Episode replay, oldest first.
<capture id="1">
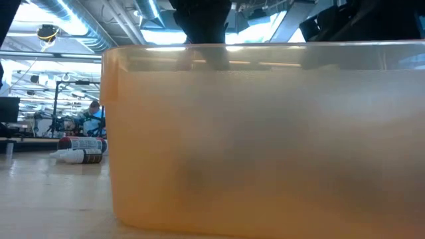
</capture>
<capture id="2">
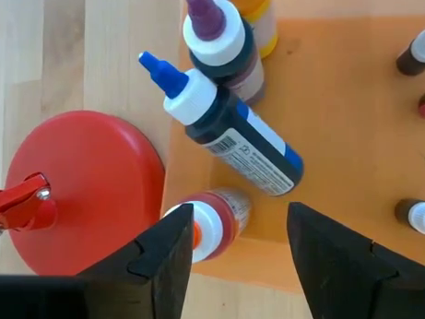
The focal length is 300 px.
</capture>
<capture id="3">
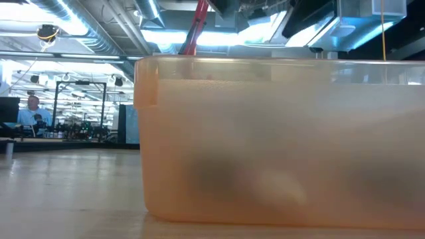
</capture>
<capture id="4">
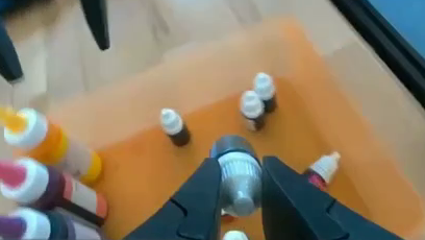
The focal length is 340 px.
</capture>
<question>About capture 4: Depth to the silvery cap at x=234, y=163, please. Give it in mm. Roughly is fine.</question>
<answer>Depth: 104 millimeters.</answer>
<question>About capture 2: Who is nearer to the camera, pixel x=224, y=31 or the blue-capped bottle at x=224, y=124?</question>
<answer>Closer: pixel x=224, y=31</answer>
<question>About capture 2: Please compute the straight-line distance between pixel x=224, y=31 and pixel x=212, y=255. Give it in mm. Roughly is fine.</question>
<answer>Somewhere around 103 millimeters.</answer>
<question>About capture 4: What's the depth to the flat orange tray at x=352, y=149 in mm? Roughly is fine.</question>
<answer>Roughly 278 millimeters.</answer>
